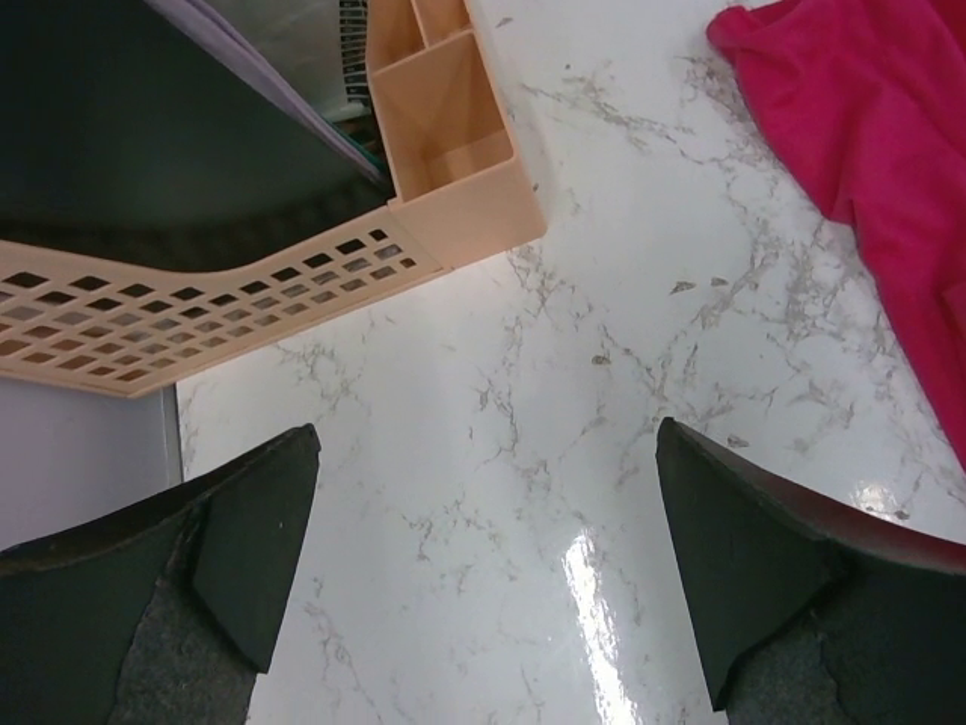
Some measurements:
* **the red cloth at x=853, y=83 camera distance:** 32 cm.
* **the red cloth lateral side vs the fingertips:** Right.
